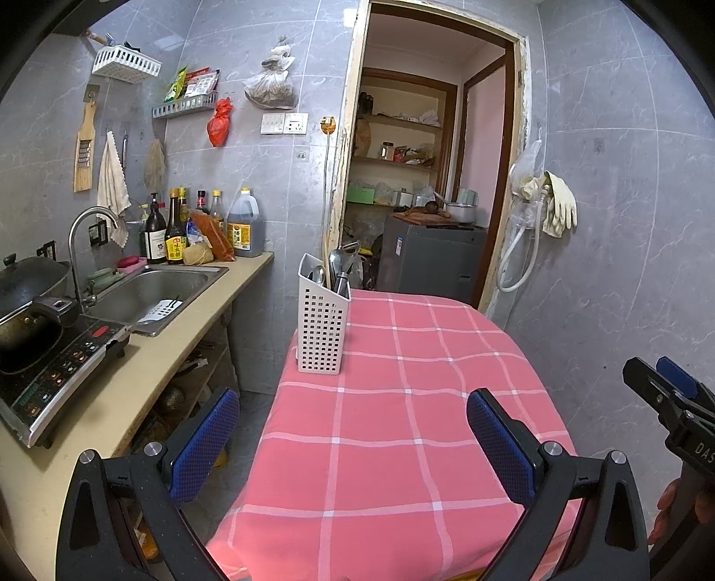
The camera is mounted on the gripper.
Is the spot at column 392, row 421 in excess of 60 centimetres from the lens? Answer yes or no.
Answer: no
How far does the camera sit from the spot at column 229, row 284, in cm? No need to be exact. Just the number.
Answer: 70
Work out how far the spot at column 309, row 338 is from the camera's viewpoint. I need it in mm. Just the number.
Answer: 414
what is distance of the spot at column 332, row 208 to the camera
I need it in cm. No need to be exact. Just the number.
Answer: 97
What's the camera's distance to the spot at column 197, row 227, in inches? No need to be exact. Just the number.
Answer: 31
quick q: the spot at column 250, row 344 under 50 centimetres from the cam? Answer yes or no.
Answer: no
